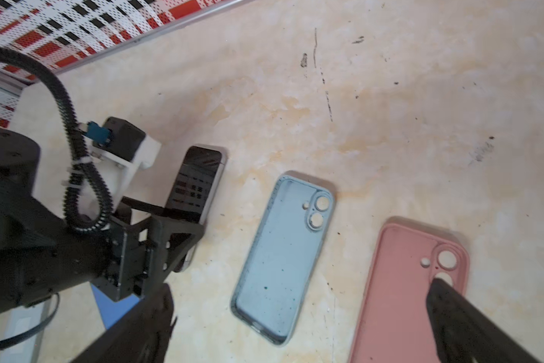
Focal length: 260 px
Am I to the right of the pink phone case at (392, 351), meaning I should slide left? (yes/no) No
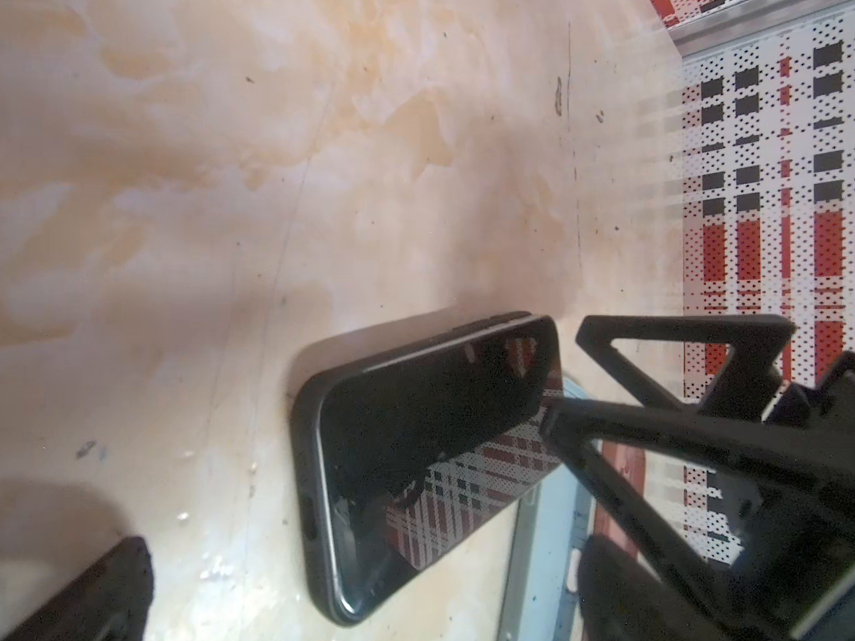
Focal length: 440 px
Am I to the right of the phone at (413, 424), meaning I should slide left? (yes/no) No
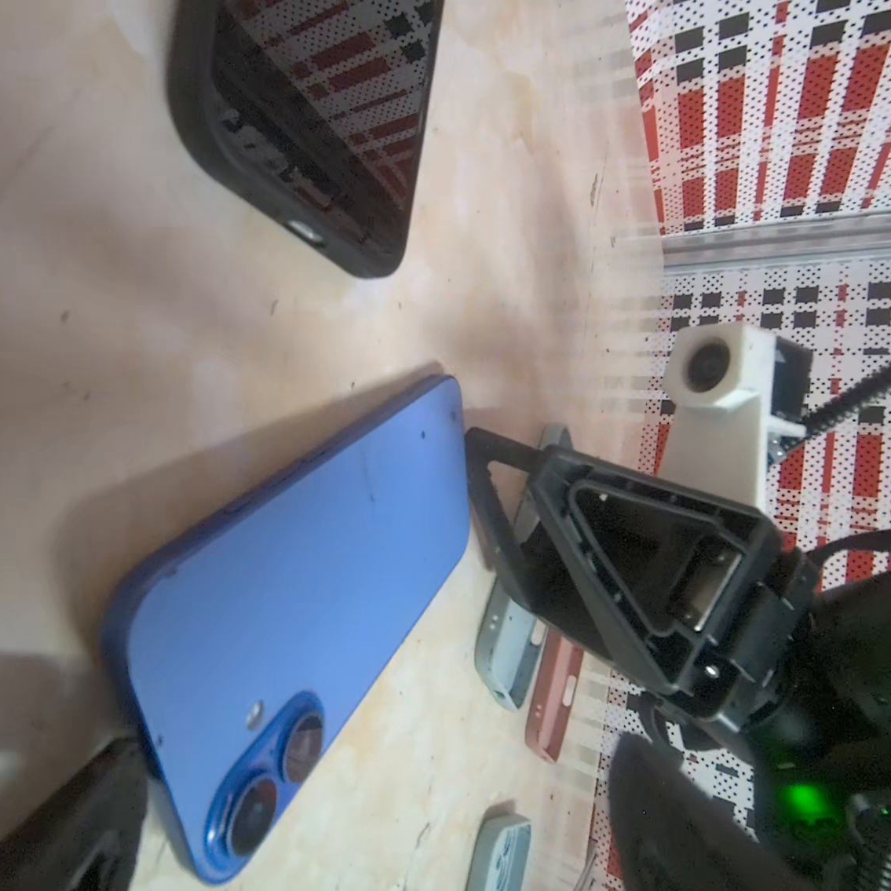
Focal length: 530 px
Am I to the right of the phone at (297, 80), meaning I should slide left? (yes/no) Yes
